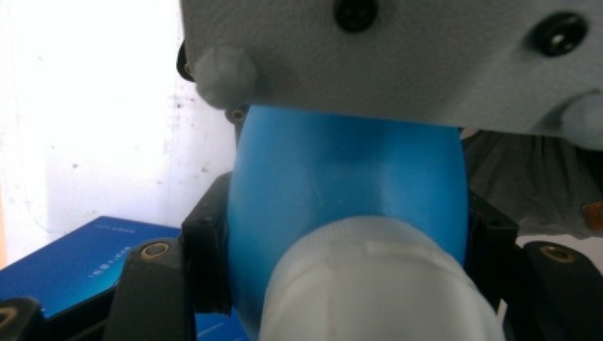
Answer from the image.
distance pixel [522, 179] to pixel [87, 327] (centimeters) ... 50.8
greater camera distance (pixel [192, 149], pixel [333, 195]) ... pixel [192, 149]
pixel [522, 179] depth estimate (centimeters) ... 42.9
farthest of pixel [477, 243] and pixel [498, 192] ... pixel [498, 192]
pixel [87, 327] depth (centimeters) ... 6.7
